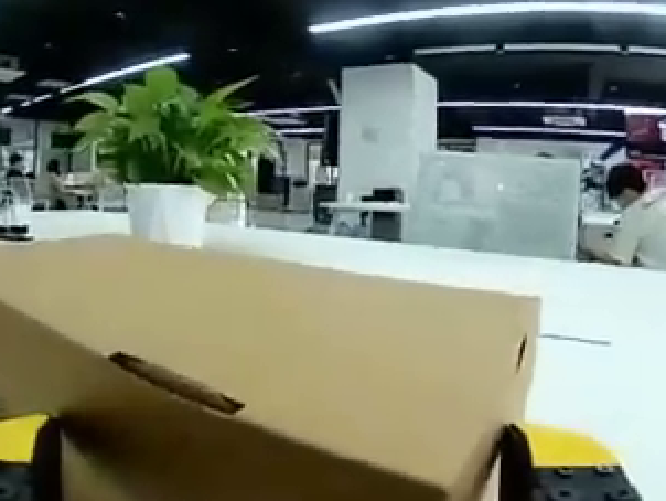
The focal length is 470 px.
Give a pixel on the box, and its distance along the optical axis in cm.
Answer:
(250, 411), 8.7 cm

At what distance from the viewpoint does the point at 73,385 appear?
11.0cm

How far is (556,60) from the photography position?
4.77 metres

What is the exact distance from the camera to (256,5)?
3699 mm

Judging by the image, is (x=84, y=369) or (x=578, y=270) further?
(x=578, y=270)

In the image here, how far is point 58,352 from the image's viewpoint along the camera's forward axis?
113 mm

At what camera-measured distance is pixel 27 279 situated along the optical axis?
0.16 m

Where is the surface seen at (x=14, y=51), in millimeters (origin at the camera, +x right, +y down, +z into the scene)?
(-3580, -2266, 4016)

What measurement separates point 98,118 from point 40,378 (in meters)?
0.76

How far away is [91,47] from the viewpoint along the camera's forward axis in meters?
4.31

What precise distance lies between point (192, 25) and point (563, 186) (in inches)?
162.29

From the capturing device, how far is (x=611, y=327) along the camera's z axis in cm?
46.2

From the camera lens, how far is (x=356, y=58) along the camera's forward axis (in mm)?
5189

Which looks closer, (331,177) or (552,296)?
(552,296)

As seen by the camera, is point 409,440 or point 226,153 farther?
point 226,153

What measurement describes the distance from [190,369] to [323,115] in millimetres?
5642

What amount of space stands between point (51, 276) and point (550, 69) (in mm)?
6155

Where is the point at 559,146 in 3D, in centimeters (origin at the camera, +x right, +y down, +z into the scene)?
(297.6, -127.1, 541.9)
